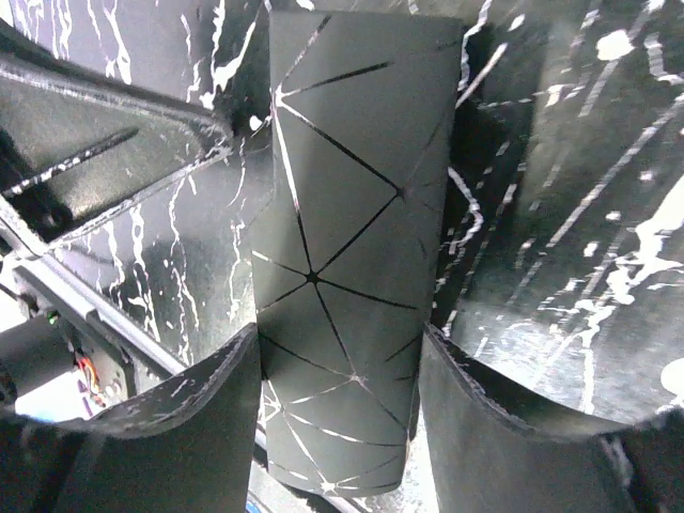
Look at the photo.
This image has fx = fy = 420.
How far does pixel (554, 354) sit from pixel (93, 182)? Measure in cm.
18.4 centimeters
Which is nearer in depth, pixel (316, 390) or pixel (211, 211)?
Pixel (316, 390)
Camera distance of pixel (572, 253)? Measure in cm.
13.4 centimeters
Say the depth of pixel (52, 265). Measure in cm.
39.0 centimeters
distance camera pixel (425, 189)
Measure in cm.
11.3 centimeters
what depth is pixel (554, 354) at
Measure in cm.
15.0 centimeters
what depth is pixel (93, 182) at
Measure in cm.
16.0 centimeters
